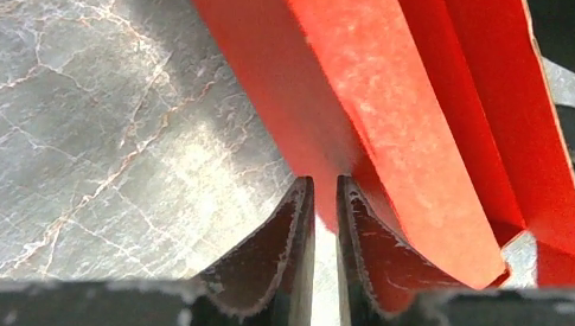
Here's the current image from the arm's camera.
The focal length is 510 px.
Q1. Find the real distance, not the image one, between the surface at (453,223) and the surface at (458,217). In millimeters, please.
A1. 2 mm

Q2. Please determine how far apart the surface at (377,165) and the surface at (57,286) are. In millimeters, please.
A2. 98 mm

Q3. Relative to the camera, is the surface at (57,286) farther off than the surface at (453,223)?
A3. No

Q4. please estimate depth for the surface at (314,36)
In millimeters, please.
A4. 110 mm

Q5. distance the surface at (314,36) and the surface at (561,166)
In millimeters, please.
A5. 75 mm

